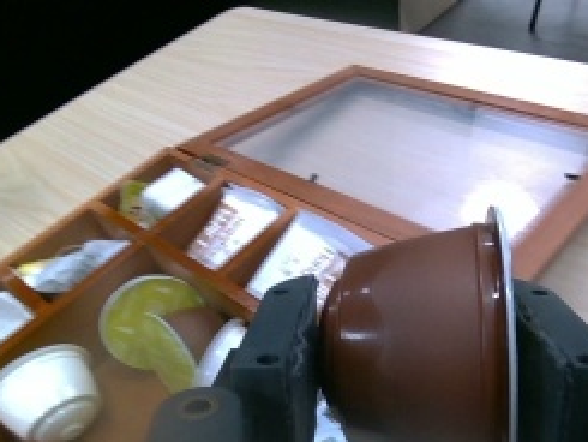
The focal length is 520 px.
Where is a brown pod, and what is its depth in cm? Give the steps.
Position in the image: (418, 354)
Edges: (322, 345), (505, 345)
Apparent size = 505 - 322 = 183 px
Physical size ≈ 3.1 cm
Depth = focal length * physical size / apparent size = 520 * 3.1 / 183 = 8.8 cm
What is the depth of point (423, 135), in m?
0.40
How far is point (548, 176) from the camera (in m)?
0.34
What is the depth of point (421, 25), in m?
2.05
